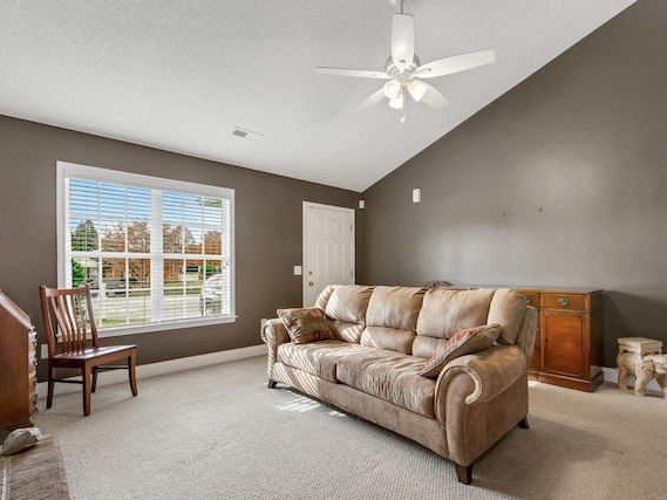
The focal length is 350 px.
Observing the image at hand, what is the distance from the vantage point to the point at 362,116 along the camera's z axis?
3.99 metres

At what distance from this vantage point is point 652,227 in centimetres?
318

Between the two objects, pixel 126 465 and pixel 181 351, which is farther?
pixel 181 351

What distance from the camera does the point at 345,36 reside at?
9.44 ft

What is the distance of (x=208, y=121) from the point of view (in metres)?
3.61

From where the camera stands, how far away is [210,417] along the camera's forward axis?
2788 mm

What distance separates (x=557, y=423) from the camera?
8.24ft

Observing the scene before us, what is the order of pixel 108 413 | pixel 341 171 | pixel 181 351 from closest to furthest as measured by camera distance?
1. pixel 108 413
2. pixel 181 351
3. pixel 341 171

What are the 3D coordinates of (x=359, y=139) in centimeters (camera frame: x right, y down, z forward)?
(34, -141, 445)

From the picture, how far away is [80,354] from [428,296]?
295cm

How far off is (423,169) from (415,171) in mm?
144

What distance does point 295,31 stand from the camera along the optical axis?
9.00ft

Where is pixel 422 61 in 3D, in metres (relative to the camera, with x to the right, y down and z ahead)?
(0.88, -1.84, 3.36)

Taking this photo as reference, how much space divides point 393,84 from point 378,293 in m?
1.84

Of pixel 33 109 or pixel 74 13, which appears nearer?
pixel 74 13

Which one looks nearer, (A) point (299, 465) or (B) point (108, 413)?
(A) point (299, 465)

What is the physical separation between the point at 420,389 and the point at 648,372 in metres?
2.36

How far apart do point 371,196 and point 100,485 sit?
15.9 ft

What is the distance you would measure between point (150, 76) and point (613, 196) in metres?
4.45

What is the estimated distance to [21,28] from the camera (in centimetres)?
240

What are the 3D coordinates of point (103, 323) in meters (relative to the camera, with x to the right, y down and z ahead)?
(-2.33, 0.75, 3.66)

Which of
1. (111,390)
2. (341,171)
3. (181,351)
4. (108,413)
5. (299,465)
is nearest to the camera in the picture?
(299,465)

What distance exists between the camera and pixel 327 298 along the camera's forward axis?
384 cm
